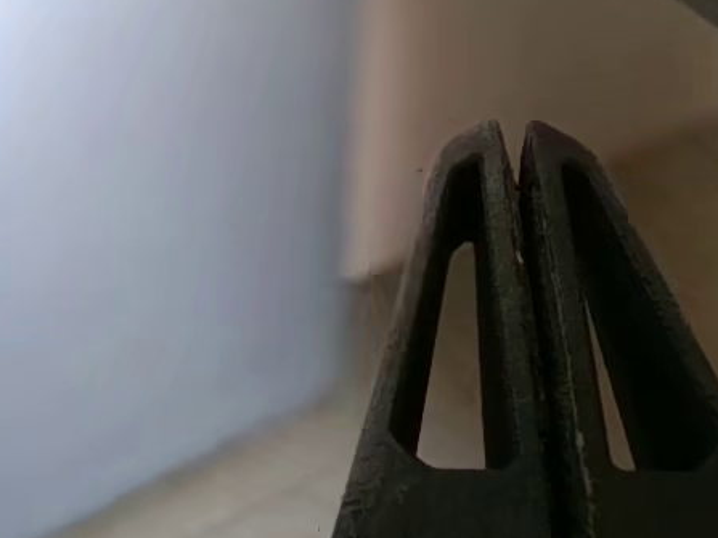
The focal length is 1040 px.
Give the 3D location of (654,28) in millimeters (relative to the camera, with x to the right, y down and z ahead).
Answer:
(347, -282, 1173)

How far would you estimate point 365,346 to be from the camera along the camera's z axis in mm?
1246

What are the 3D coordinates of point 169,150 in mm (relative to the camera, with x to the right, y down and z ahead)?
(-147, -94, 819)

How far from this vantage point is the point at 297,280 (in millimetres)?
1026

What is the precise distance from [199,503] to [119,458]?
0.131 meters

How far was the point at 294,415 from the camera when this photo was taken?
3.914 feet

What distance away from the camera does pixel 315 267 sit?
1.027 m

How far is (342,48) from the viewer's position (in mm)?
848

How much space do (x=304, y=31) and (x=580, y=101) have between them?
1.638 ft

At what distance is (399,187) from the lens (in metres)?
1.134

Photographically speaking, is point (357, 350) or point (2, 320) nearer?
point (2, 320)

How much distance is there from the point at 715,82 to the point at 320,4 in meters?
0.756

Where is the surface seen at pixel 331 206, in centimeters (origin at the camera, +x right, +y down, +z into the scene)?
(-2.4, -6.0, 97.6)

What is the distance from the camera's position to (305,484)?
1172 mm

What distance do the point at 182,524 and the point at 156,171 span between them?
0.468m

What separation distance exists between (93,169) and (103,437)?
0.335 metres

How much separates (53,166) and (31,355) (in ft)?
0.651

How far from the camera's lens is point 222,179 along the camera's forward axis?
87.2 cm

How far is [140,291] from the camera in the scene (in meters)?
0.910
